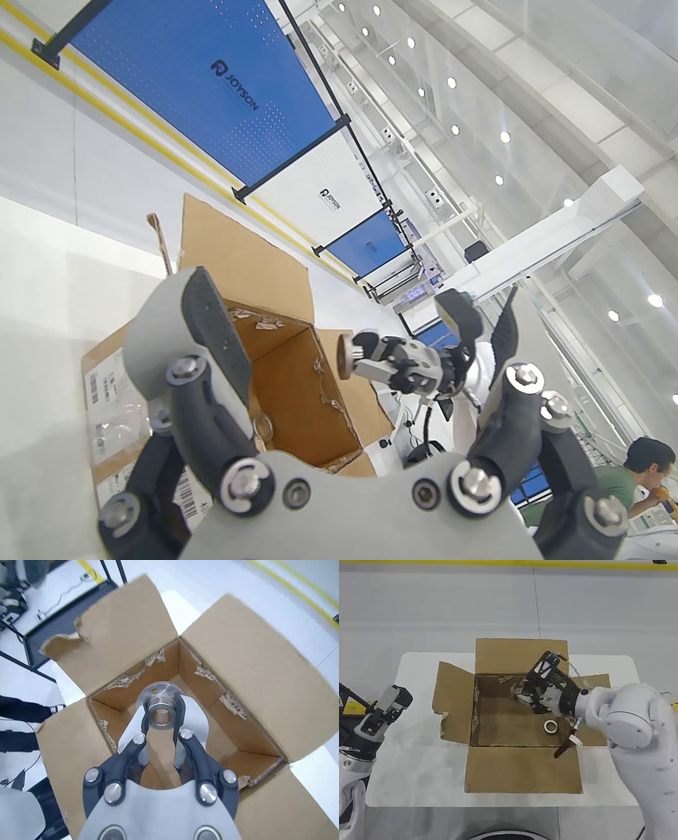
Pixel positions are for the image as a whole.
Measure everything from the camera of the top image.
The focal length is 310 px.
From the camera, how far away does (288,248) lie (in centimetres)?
321.6

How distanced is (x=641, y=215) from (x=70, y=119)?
6526 millimetres

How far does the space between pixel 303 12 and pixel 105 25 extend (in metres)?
6.378

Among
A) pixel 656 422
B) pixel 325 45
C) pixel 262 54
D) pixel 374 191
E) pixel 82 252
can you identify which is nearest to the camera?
pixel 82 252

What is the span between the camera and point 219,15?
63.77 inches

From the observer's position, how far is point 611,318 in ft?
17.707

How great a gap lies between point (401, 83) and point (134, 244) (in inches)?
285.88

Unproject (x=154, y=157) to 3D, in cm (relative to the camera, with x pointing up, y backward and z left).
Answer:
(76.5, -195.5, 115.3)

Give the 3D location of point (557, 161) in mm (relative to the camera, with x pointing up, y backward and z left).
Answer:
(2055, -4983, -3787)

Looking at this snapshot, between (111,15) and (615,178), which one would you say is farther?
(615,178)

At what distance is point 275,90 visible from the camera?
6.718 ft

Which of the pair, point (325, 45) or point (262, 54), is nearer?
point (262, 54)

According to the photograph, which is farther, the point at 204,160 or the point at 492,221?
the point at 492,221

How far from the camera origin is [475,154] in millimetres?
6449

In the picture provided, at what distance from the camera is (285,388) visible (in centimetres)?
57.9

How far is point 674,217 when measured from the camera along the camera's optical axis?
3.648 metres

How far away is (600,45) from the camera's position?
3.867 m

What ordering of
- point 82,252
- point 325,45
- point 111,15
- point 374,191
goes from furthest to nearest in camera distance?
point 325,45, point 374,191, point 111,15, point 82,252

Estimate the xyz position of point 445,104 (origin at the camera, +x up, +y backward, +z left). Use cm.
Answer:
(380.4, -641.3, -229.1)

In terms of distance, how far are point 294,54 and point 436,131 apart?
5.912 metres

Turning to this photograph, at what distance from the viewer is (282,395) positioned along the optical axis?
0.578m

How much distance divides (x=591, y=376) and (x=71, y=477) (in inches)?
301.15

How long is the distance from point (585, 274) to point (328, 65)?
22.436 feet
